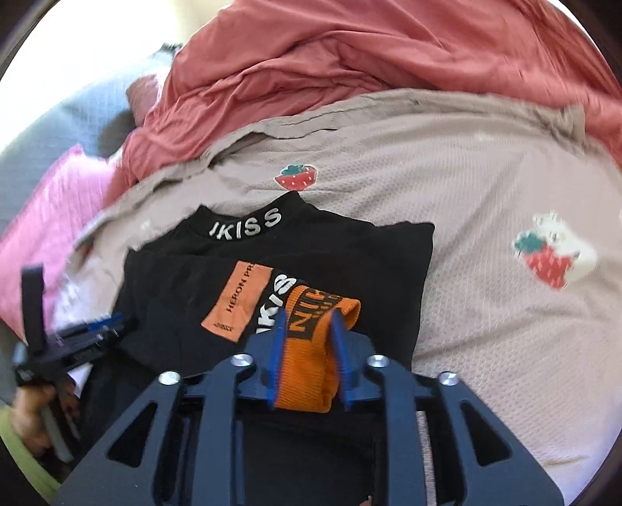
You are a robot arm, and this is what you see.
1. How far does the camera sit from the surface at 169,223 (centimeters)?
33.2 cm
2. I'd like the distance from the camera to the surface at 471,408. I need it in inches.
2.0 in
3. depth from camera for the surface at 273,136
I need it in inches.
14.3 in
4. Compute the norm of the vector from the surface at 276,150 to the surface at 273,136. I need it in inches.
1.3 in
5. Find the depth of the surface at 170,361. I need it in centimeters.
16.3 cm
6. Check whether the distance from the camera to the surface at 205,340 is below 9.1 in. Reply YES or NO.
YES
